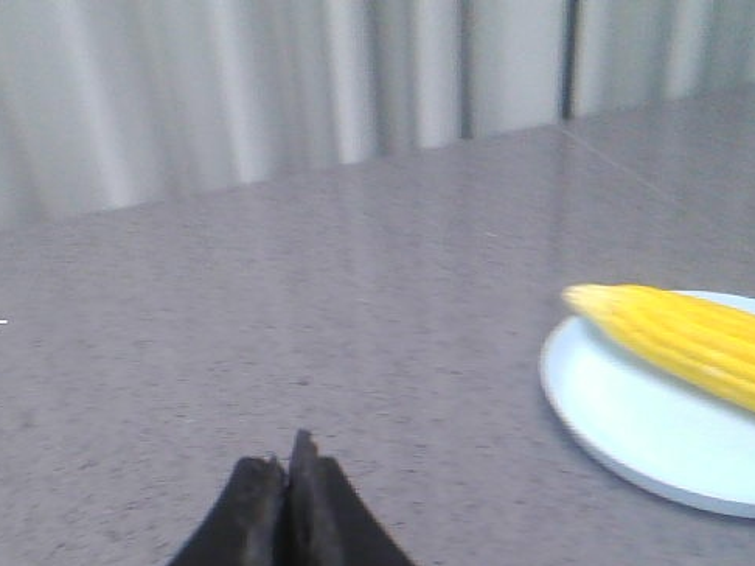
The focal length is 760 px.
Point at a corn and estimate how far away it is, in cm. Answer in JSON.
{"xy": [726, 350], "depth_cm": 41.5}
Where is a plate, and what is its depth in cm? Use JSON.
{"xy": [709, 454], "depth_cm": 40.4}
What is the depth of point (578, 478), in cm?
40.7
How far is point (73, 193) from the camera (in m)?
0.76
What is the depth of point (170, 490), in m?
0.43
